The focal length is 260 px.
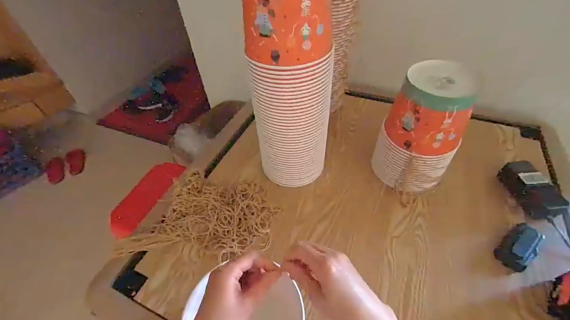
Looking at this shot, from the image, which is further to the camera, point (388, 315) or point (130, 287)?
point (130, 287)

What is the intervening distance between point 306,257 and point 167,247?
36.5cm

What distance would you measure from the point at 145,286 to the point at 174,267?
0.191 ft

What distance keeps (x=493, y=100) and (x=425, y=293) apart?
0.712 m

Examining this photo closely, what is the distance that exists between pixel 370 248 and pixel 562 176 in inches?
20.75

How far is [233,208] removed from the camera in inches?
22.27

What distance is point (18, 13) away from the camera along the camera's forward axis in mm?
482

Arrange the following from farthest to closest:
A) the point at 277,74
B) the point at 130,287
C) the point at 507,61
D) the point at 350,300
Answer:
the point at 507,61 → the point at 130,287 → the point at 277,74 → the point at 350,300

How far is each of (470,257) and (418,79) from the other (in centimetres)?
35.9

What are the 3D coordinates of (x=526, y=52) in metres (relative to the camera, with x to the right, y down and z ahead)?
(0.712, -0.316, 0.755)

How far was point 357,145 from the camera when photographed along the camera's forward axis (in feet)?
2.386

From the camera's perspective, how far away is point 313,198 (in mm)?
616

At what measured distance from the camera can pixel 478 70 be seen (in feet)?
2.913

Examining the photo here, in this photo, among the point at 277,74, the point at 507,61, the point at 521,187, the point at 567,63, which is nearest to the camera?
the point at 277,74

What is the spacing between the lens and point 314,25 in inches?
14.95

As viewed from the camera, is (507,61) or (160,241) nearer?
(160,241)

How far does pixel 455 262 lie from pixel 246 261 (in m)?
0.427

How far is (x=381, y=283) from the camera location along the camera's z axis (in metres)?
0.485

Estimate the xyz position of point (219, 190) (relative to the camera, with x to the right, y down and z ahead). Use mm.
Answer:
(-154, 73, 608)

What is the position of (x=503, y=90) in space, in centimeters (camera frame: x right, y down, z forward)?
(68.5, -21.9, 80.4)

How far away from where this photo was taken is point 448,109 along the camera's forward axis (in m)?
0.451

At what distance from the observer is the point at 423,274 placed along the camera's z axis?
0.489m
